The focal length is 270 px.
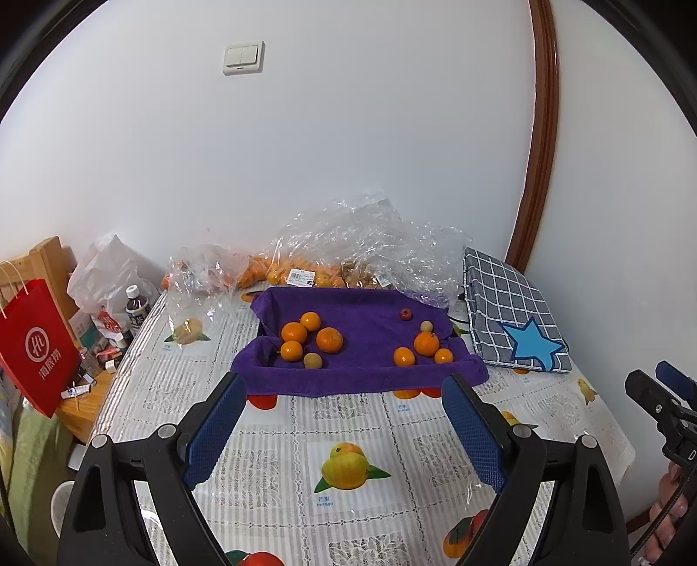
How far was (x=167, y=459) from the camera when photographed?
0.055m

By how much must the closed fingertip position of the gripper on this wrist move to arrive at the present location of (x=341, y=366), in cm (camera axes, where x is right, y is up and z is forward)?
(-0.3, -6.2, 26.5)

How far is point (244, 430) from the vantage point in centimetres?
28.9

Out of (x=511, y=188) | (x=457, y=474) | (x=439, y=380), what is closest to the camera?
(x=457, y=474)

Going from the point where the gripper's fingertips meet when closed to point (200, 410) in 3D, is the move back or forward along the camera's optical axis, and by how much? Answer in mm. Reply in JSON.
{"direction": "back", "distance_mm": 50}

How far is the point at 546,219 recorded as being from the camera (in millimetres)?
594

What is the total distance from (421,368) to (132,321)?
1.935ft

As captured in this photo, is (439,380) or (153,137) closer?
(439,380)

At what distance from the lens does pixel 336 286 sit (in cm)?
56.8

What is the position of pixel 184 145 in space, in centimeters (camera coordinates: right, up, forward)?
(-36.9, 36.1, 45.8)

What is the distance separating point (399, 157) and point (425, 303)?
0.351 meters

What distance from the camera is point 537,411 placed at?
32.9 cm

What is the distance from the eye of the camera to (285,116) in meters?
0.473

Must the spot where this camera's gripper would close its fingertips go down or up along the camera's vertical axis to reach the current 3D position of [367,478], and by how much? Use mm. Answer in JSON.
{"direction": "down", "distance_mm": 164}

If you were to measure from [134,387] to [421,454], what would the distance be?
419 millimetres

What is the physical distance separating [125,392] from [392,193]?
68.1cm

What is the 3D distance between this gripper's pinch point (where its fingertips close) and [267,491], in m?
0.210

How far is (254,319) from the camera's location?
47.2 centimetres

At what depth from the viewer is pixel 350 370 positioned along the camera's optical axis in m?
0.348

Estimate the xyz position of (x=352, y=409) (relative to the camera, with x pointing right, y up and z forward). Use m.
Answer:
(0.011, -0.144, 0.339)

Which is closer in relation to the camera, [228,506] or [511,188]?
[228,506]

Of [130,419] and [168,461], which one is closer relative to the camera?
[168,461]

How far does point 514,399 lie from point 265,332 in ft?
1.385

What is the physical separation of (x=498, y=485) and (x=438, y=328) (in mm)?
432

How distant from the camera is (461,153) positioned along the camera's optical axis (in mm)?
563

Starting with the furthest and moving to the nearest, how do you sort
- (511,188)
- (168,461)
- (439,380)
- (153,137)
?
(511,188) → (153,137) → (439,380) → (168,461)

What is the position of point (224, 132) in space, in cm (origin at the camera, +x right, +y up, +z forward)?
(-26.7, 37.8, 46.6)
